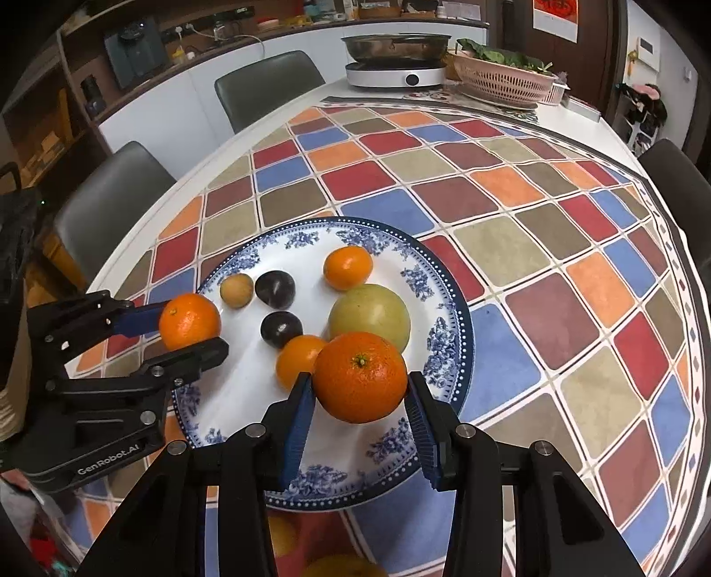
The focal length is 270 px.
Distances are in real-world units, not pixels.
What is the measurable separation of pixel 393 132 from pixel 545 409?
1.261 ft

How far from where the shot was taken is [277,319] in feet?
0.541

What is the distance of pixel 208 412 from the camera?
0.155 meters

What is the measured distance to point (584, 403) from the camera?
0.431 feet

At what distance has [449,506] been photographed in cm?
11.8

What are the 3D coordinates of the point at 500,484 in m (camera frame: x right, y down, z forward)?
(0.036, 0.046, 0.053)

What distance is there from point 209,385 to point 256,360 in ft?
0.134

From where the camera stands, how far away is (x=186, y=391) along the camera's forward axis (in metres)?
0.162

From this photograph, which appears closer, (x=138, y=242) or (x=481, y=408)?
(x=481, y=408)

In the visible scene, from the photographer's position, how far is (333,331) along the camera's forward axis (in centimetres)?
15.0

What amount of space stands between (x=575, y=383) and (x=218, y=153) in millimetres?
599

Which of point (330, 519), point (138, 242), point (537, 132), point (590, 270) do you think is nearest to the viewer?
point (330, 519)

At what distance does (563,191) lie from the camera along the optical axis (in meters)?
0.241

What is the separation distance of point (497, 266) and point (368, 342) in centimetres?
14.4

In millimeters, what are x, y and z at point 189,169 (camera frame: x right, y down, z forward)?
(-629, -505, 774)

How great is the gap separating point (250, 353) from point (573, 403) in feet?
0.747

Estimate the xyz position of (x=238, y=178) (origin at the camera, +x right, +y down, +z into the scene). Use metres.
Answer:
(-0.170, -0.180, 0.328)

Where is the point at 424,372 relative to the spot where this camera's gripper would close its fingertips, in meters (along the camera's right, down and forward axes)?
(0.037, 0.002, 0.025)

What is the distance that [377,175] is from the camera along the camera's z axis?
11.00 inches

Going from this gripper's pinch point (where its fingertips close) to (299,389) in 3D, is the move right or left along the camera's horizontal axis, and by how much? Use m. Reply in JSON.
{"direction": "left", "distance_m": 0.025}

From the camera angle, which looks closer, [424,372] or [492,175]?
[424,372]

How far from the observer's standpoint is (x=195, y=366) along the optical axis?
11.9 centimetres

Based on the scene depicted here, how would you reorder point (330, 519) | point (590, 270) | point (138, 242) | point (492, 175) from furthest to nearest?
point (138, 242) > point (492, 175) > point (590, 270) > point (330, 519)

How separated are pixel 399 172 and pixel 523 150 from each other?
20.7 centimetres

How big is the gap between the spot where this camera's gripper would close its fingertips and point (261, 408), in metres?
0.077

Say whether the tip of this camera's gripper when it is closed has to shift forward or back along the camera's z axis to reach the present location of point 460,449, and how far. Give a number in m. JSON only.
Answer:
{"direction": "back", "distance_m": 0.057}

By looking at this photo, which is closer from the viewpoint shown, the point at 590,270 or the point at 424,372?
the point at 424,372
